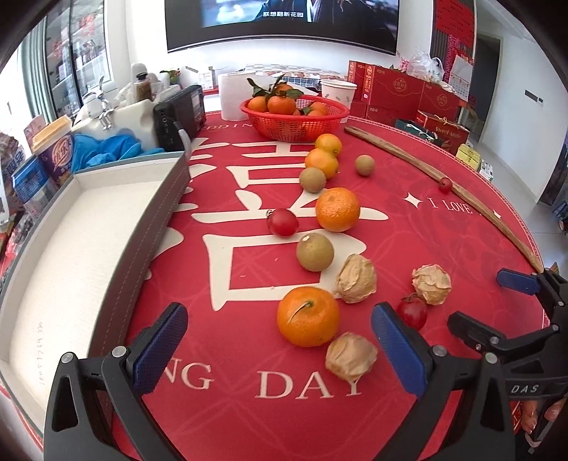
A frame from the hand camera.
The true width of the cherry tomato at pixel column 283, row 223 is 2.4 centimeters.
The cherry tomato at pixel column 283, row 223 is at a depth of 16.3 centimeters.
